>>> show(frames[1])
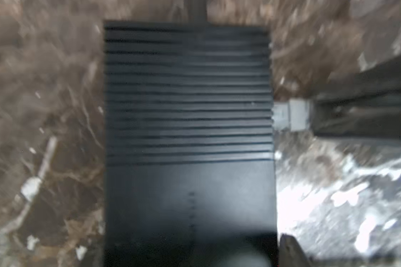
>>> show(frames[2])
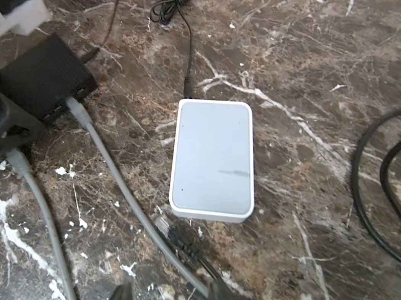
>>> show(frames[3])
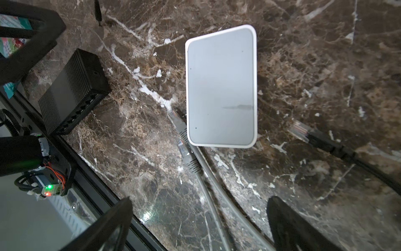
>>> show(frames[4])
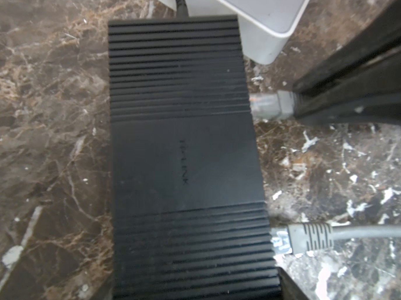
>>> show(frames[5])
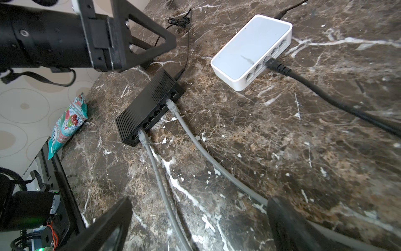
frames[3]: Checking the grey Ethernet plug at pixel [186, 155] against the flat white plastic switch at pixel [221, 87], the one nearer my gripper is the grey Ethernet plug.
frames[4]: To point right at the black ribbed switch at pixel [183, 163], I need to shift five millimetres to the left and fifty-two millimetres up.
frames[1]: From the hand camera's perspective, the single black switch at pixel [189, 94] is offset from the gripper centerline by fifty-four millimetres up.
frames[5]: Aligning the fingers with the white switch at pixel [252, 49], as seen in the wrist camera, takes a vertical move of eighty-six millimetres up.
